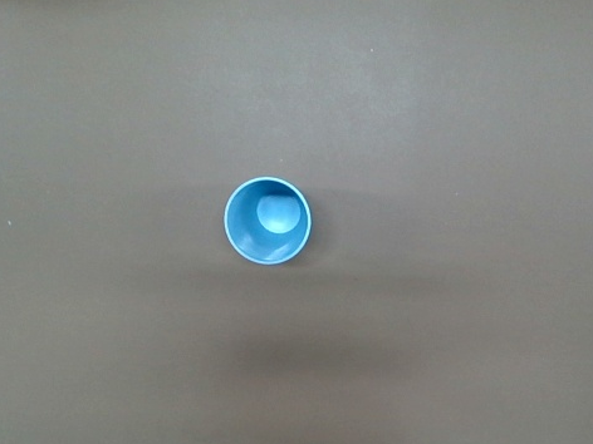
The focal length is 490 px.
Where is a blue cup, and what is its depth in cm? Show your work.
Pixel: (266, 220)
Opposite edges: (224, 220), (310, 220)
Span in pixels = 310 − 224 = 86 px
Actual span ≈ 9.5 cm
Distance = focal length × actual span ÷ span in pixels = 490 × 9.5 ÷ 86 = 54.1 cm
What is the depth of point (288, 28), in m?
0.499
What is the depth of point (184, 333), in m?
0.591
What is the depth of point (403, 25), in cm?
49.9
